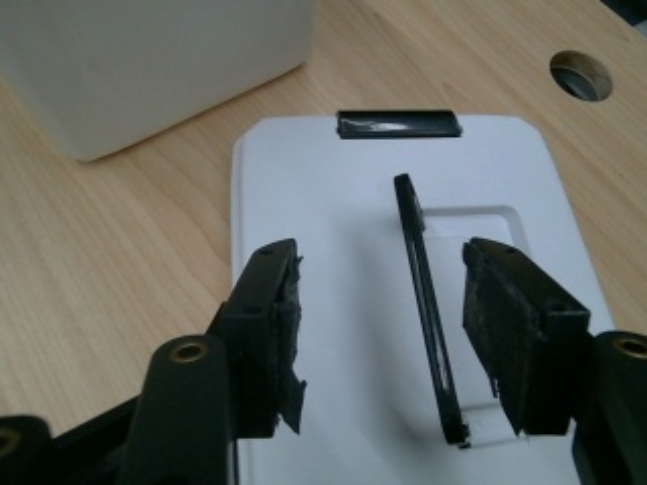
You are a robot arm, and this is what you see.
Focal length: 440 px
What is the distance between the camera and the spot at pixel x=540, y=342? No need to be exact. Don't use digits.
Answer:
seven centimetres
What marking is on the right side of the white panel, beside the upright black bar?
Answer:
A rounded rectangular outline
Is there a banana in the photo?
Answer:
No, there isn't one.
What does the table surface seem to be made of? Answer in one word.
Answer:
Wood
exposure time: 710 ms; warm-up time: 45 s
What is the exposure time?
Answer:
710 ms
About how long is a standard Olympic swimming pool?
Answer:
50 metres
